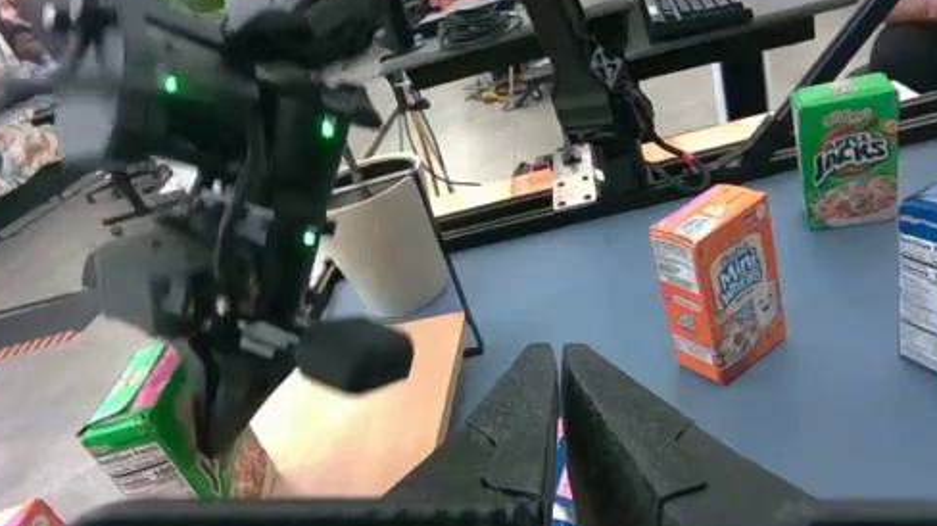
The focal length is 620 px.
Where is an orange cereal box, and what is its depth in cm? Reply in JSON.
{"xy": [715, 254], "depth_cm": 39.7}
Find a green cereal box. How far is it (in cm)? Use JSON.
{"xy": [847, 110], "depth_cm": 49.8}
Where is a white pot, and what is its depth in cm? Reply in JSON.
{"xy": [383, 246], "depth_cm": 59.3}
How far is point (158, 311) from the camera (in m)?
0.265
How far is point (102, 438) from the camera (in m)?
0.321
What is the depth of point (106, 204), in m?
4.578
